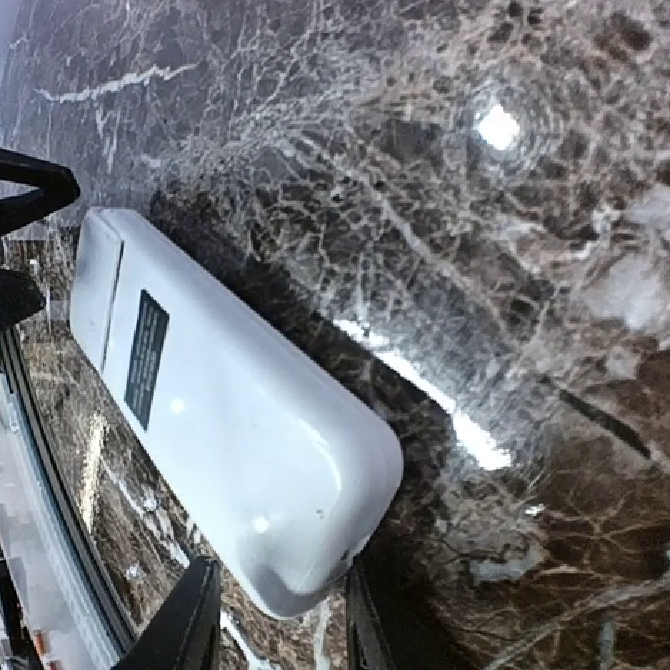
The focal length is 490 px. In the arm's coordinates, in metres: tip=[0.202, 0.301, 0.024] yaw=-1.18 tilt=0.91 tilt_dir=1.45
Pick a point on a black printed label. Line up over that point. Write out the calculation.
Black printed label: pixel (152, 316)
Where the gripper would land: (285, 576)
Error right in the picture ≈ -0.047 m
Error up in the picture ≈ 0.054 m
Picture right, in the arm's axes = (cos(yaw), sin(yaw)) = (cos(-1.18), sin(-1.18)) = (0.381, -0.925)
Picture up, in the arm's axes = (-sin(yaw), cos(yaw)) = (0.925, 0.381)
Move = error right × picture right + error up × picture up = -0.047 × (0.381, -0.925) + 0.054 × (0.925, 0.381) = (0.032, 0.064) m
New position = tip + move = (0.202, 0.301) + (0.032, 0.064) = (0.234, 0.365) m
Distance to move = √(0.032² + 0.064²) = 0.072 m
Lined up already (within 0.02 m)? 0.072 ≥ 0.02, so no
